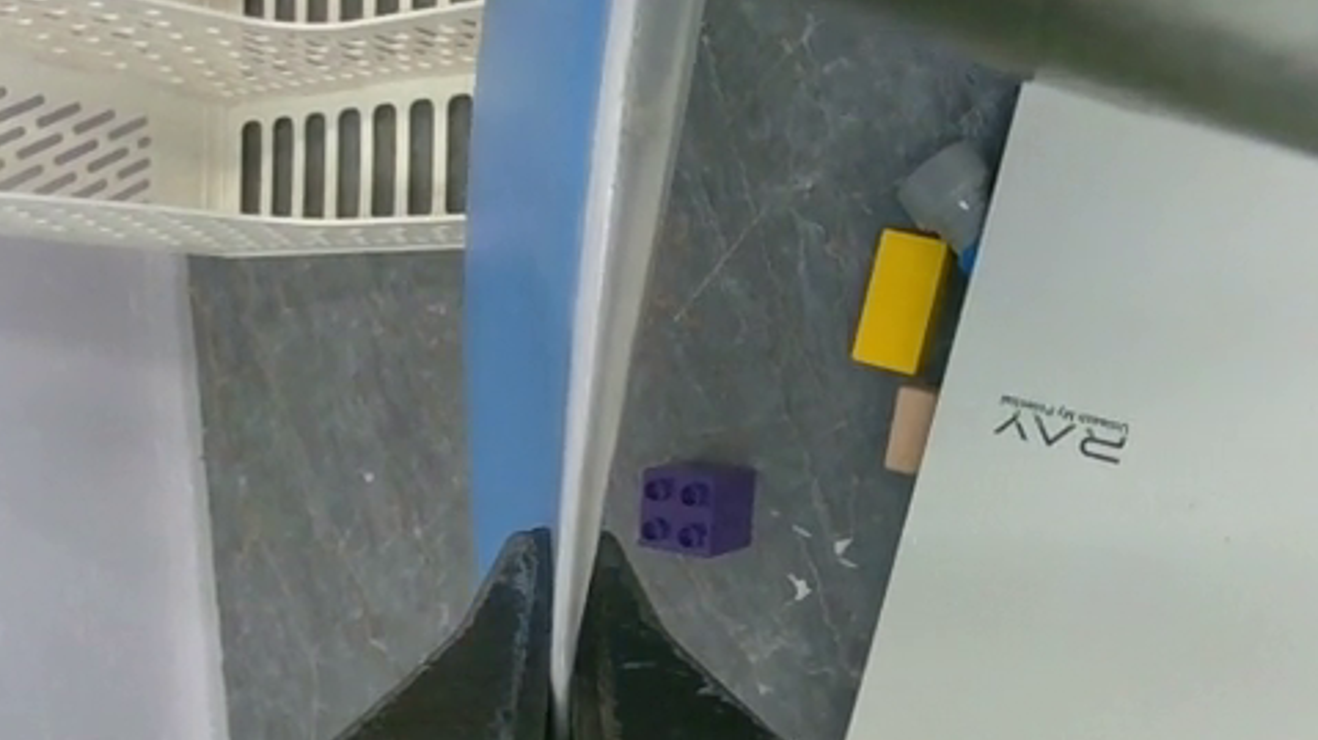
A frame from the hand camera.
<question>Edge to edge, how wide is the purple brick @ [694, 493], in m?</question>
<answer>0.046</answer>
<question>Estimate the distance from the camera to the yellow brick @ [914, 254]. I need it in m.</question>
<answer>0.435</answer>
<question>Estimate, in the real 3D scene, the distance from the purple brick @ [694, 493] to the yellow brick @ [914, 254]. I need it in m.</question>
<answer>0.121</answer>
